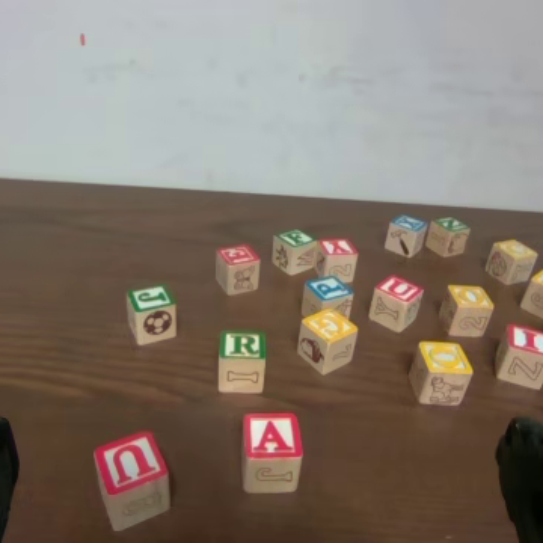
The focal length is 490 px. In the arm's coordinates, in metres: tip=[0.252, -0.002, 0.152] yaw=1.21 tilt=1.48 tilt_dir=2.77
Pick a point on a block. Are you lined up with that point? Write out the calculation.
Block: at (131, 466)
Spot straight below the gripper: below the image
Error right in the image ~ -0.049 m
Error up in the image ~ 0.093 m
Image right, in the arm's axes = (cos(yaw), sin(yaw)) = (cos(1.21), sin(1.21)) = (0.353, 0.936)
Image up, in the arm's axes = (-sin(yaw), cos(yaw)) = (-0.936, 0.353)
Move = error right * image right + error up * image up = -0.049 * (0.353, 0.936) + 0.093 * (-0.936, 0.353) = (-0.104, -0.013) m
New position = tip + move = (0.252, -0.002) + (-0.104, -0.013) = (0.148, -0.015) m
Length of the move = sqrt((-0.104)**2 + (-0.013)**2) = 0.105 m
Lined up (within 0.02 m)? 0.105 >= 0.02, so no
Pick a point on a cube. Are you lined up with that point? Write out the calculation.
Cube: at (439, 376)
Spot straight below the gripper: below the image
Error right in the image ~ 0.131 m
Error up in the image ~ 0.170 m
Image right, in the arm's axes = (cos(yaw), sin(yaw)) = (cos(1.21), sin(1.21)) = (0.353, 0.936)
Image up, in the arm's axes = (-sin(yaw), cos(yaw)) = (-0.936, 0.353)
Move = error right * image right + error up * image up = 0.131 * (0.353, 0.936) + 0.170 * (-0.936, 0.353) = (-0.113, 0.183) m
New position = tip + move = (0.252, -0.002) + (-0.113, 0.183) = (0.139, 0.181) m
Length of the move = sqrt((-0.113)**2 + 0.183**2) = 0.215 m
Lined up (within 0.02 m)? 0.215 >= 0.02, so no
